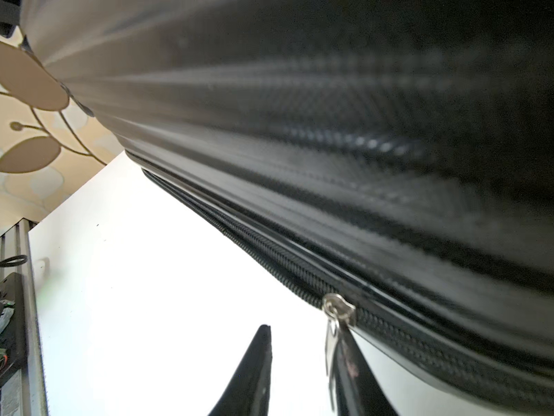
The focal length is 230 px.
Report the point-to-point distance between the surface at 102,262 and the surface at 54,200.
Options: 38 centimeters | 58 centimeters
38 centimeters
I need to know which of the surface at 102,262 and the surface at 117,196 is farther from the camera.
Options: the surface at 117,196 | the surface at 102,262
the surface at 117,196
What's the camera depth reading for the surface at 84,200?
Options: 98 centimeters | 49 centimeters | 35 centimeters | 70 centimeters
49 centimeters
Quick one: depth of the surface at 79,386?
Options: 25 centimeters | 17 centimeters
25 centimeters
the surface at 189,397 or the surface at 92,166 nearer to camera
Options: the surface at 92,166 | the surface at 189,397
the surface at 189,397
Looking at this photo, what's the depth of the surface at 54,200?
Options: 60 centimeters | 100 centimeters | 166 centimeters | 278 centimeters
60 centimeters
